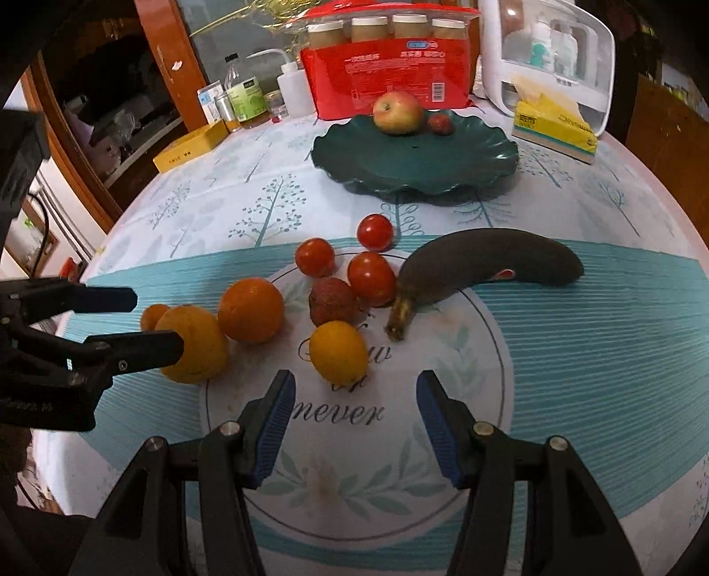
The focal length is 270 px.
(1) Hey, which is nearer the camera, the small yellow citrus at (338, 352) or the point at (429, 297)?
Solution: small yellow citrus at (338, 352)
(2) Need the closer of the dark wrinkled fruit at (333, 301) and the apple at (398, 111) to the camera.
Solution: dark wrinkled fruit
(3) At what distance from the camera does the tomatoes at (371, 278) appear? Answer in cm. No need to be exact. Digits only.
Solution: 16
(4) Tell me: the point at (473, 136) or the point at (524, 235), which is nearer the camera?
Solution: point at (524, 235)
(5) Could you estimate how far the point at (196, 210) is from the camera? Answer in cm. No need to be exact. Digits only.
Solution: 31
